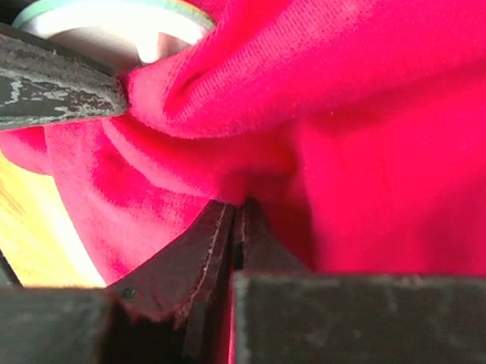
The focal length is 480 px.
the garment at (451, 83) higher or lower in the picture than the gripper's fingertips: higher
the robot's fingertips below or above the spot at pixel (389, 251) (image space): above
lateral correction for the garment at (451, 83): right 53 millimetres
